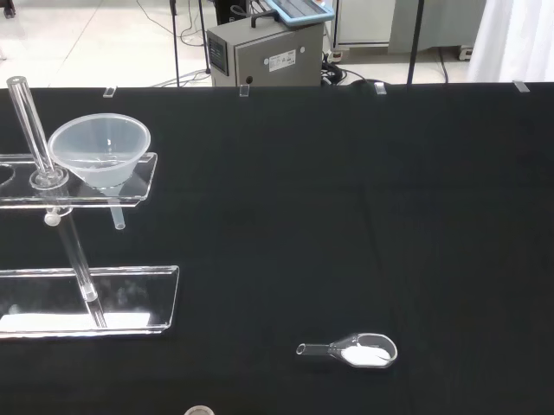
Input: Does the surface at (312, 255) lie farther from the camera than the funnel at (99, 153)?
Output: Yes.
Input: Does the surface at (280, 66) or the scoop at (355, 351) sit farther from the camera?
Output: The surface at (280, 66).
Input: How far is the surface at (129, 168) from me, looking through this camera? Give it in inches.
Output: ~19.4 in.
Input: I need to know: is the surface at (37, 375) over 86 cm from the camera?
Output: No.
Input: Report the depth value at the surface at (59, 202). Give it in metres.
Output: ~0.497 m.
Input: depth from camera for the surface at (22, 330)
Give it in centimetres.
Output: ~60.4 cm.
